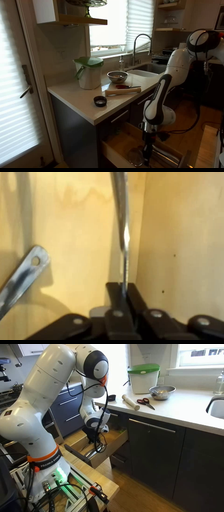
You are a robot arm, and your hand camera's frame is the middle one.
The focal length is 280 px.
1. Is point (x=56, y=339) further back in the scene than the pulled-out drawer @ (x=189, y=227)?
No.
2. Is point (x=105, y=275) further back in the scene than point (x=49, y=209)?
Yes.
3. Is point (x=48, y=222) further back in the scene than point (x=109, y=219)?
No.
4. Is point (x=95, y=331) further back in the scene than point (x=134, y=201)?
No.
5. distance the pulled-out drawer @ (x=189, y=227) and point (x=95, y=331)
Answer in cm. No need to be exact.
13 cm.
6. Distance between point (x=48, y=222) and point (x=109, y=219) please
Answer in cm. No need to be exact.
5 cm.
